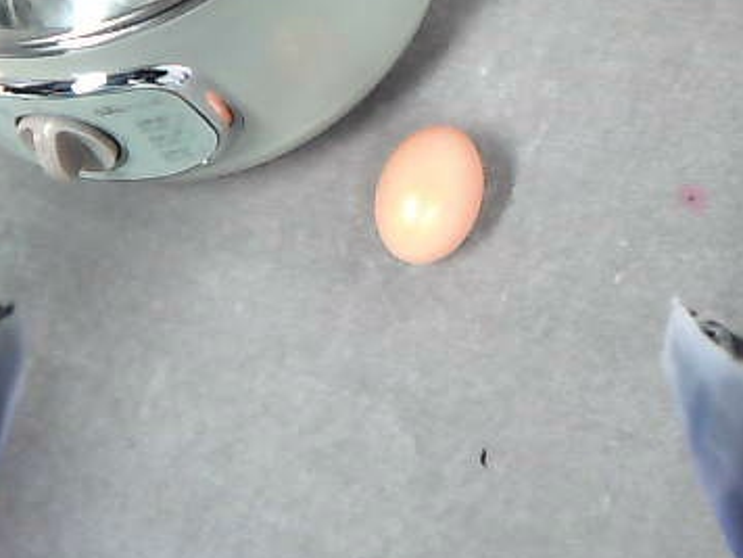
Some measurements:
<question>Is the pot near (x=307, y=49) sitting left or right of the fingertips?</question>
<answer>left</answer>
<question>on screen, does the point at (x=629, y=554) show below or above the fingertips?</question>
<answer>below</answer>
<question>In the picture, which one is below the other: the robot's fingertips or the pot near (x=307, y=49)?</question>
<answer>the robot's fingertips</answer>
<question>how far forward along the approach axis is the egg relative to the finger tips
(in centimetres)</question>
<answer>22.3 centimetres</answer>
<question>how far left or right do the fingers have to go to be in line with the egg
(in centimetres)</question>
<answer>right: 2.6 centimetres</answer>
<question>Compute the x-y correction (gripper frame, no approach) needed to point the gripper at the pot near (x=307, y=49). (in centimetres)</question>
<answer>left: 2.1 centimetres, then down: 2.3 centimetres</answer>
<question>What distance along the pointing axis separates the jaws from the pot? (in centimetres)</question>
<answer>23.5 centimetres</answer>
